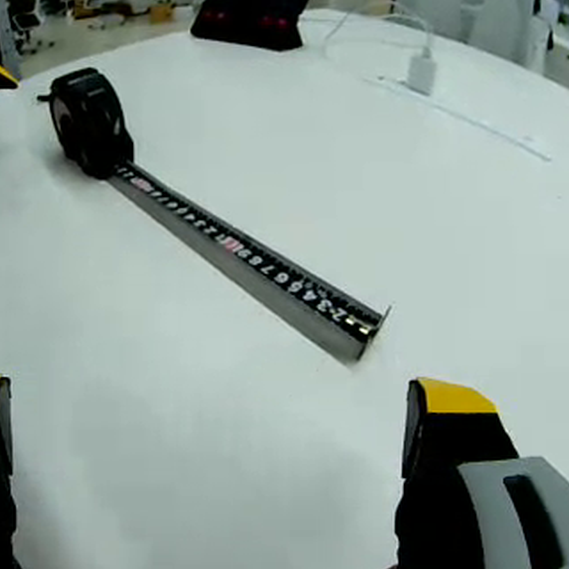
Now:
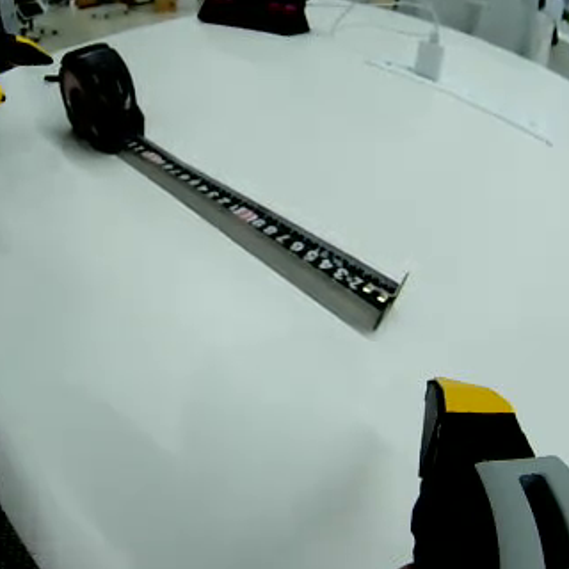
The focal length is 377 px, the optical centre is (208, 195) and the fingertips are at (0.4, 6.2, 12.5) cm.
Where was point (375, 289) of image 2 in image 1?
[357, 321]
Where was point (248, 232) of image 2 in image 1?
[233, 262]
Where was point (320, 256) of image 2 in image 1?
[305, 288]
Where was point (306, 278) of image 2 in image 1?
[290, 309]
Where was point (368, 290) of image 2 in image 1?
[351, 322]
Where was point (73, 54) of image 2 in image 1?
[62, 79]
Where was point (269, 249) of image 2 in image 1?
[254, 280]
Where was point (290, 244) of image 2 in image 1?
[275, 275]
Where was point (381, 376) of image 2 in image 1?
[364, 405]
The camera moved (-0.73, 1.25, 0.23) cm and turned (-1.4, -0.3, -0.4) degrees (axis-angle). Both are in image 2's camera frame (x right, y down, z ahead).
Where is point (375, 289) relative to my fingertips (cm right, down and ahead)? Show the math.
Match in image 1: (357, 321)
Lens distortion: too large to triangulate
Estimated depth ≈ 17.1 cm
Right of the camera ≈ 8.3 cm
Down from the camera ≈ 4.7 cm
From the fingertips = (right, down, depth) - fingertips = (8.3, 4.7, 17.1) - (0.4, 6.2, 12.5) = (7.9, -1.5, 4.6) cm
If I closed now, would that point be between the fingertips? no
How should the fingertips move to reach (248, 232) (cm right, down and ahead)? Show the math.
Match in image 1: (233, 262)
Lens distortion: small
Without the rotation = (233, 262) rotated by (1.4, 0.3, 0.4) degrees = (234, 253)
Parallax in y = 253 - 232 = 21 px
Pixels from centre = 253 - 195 = 58 px
Depth = (focal length * move down - pixels from centre * move ahead) / parallax = (377 * 1.25 - 58 * 0.23) / 21 = (471.25 - 13.34) / 21 = 457.91 / 21 = 21.8 cm
Right of the camera = (x - centre x) * depth / focal length = (248 - 208) * 21.8 / 377 = 2.3 cm
Down from the camera = (y - centre y) * depth / focal length = (232 - 195) * 21.8 / 377 = 2.1 cm
From the fingertips = (right, down, depth) - fingertips = (2.3, 2.1, 21.8) - (0.4, 6.2, 12.5) = (1.9, -4.1, 9.3) cm
If I closed now, would that point be between the fingertips? no
